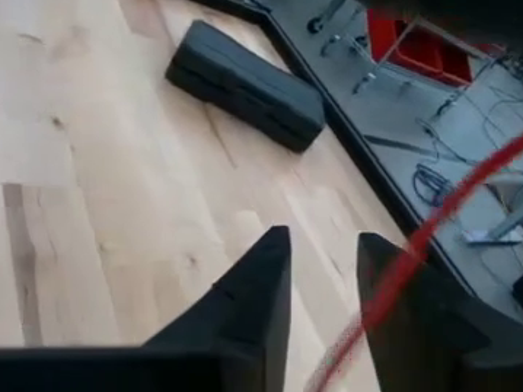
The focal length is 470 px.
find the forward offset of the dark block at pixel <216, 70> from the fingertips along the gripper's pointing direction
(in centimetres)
Approximately 33.8 cm.
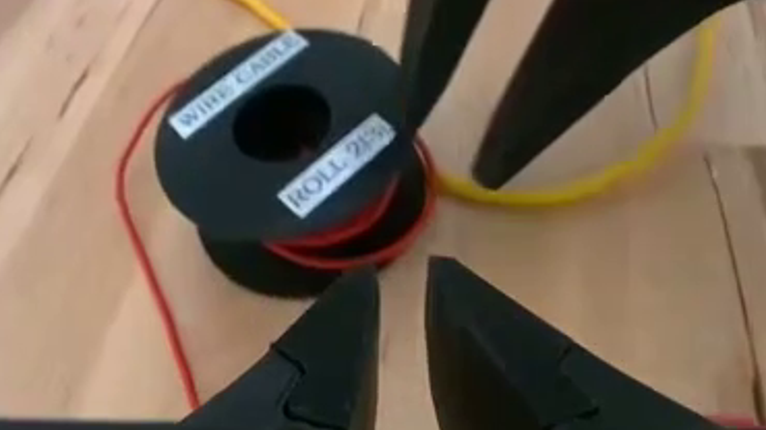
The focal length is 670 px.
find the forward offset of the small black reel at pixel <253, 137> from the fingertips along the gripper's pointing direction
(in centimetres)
Approximately 7.5 cm.
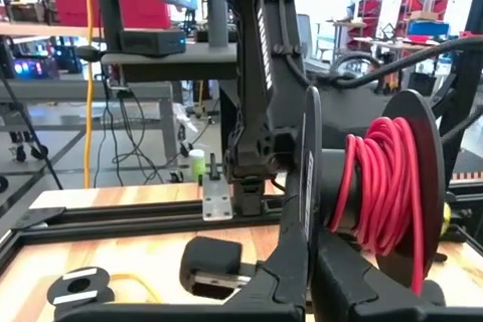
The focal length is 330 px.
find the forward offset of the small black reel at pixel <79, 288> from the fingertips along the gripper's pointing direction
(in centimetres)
Approximately 22.9 cm.
